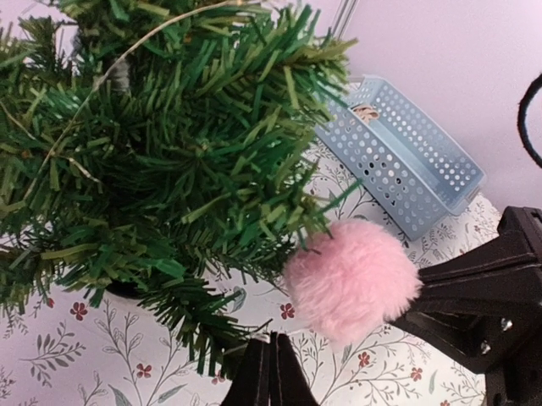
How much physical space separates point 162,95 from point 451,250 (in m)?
0.45

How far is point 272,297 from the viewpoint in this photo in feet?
0.90

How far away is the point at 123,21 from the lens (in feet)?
0.22

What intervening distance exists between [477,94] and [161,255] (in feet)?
2.30

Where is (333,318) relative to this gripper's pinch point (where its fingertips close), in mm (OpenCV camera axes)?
(24, -7, 7)

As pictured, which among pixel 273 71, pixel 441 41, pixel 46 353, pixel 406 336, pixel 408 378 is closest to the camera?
pixel 273 71

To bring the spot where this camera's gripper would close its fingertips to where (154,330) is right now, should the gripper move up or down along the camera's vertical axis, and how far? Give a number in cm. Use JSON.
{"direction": "down", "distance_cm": 6.2}

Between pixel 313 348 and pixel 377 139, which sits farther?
pixel 377 139

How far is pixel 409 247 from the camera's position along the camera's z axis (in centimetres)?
36.6

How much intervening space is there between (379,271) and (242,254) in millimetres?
61

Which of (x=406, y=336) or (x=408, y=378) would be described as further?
(x=406, y=336)

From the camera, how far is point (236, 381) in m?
0.06

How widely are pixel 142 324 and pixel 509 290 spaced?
0.26m

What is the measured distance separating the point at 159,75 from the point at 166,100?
11 mm

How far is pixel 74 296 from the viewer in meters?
0.21

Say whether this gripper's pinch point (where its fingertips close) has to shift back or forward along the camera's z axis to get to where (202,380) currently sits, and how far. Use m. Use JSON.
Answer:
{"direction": "forward", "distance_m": 0.113}

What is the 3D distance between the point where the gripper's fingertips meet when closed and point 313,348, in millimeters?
185

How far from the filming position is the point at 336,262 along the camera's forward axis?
0.10 meters

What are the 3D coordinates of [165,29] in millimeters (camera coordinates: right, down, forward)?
(-31, -52, 74)

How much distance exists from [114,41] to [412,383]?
36.7cm

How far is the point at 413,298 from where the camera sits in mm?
107

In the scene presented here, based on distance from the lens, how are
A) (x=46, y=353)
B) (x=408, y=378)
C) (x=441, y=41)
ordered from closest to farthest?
(x=46, y=353), (x=408, y=378), (x=441, y=41)

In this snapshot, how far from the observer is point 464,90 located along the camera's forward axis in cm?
52.4

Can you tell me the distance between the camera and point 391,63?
63.6cm

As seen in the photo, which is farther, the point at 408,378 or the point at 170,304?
the point at 408,378

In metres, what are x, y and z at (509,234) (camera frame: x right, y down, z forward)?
(0.116, 0.017, 0.105)

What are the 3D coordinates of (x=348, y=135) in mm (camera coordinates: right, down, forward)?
(117, -93, 405)
